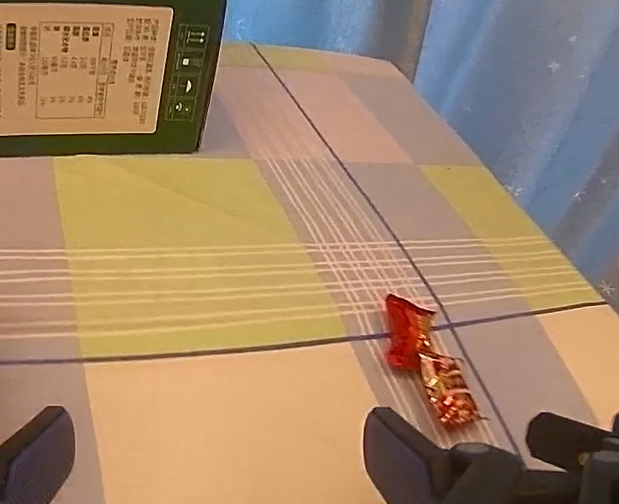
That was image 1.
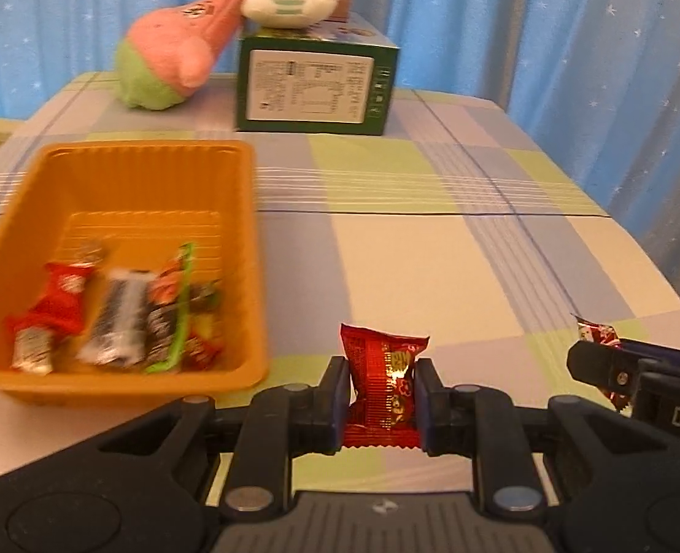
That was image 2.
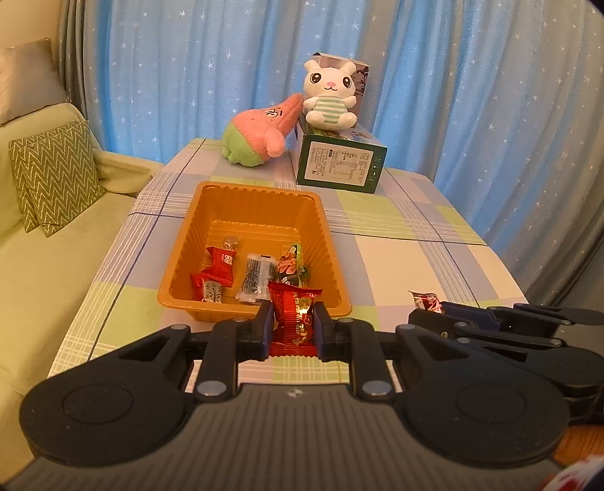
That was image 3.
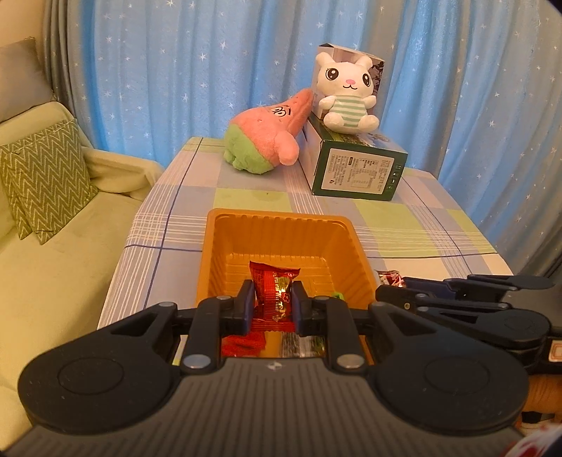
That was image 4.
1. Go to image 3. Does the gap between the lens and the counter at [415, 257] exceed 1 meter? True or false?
False.
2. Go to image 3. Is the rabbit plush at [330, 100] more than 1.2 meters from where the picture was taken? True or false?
False.
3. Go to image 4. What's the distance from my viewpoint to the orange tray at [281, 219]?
~0.379 meters.
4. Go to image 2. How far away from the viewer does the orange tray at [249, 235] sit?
~0.317 meters.
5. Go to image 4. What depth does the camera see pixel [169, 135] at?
~0.994 meters.
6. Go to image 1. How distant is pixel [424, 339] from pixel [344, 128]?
~0.253 meters.
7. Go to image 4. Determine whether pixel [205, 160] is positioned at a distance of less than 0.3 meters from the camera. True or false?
False.
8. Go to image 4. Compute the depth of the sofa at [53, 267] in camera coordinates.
~0.647 meters.
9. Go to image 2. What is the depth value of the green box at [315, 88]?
~0.544 meters.
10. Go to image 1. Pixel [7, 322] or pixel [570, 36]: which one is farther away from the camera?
Pixel [570, 36].
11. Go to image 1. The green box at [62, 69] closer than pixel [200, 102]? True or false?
True.
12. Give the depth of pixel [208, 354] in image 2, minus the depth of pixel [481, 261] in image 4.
-0.161 meters.
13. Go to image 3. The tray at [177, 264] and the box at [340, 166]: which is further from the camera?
The box.
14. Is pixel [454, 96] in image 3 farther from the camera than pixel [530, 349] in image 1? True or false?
True.
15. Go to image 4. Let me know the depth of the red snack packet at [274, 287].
~0.148 meters.
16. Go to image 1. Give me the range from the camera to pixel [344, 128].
~0.547 meters.
